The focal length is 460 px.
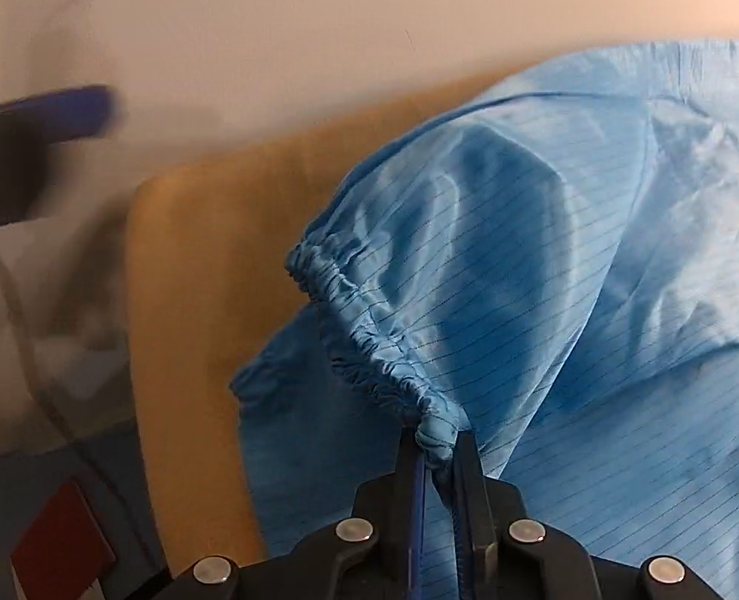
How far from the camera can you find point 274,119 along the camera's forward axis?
24.5cm

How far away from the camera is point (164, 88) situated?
209 millimetres

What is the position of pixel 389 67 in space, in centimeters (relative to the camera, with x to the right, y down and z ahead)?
(0.8, -13.1, 23.6)

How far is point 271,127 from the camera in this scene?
24.9 centimetres

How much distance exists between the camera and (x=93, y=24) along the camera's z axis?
16.7 centimetres

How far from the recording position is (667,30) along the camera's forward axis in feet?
0.780

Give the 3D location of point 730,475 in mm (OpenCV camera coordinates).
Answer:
(133, 67, 125)

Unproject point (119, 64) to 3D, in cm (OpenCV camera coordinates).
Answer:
(-13.2, -11.9, 18.9)

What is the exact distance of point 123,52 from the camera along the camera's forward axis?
185 millimetres

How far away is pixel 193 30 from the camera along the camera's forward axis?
0.622 ft

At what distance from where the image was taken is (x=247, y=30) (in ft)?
0.653

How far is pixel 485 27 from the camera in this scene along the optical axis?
0.226 m
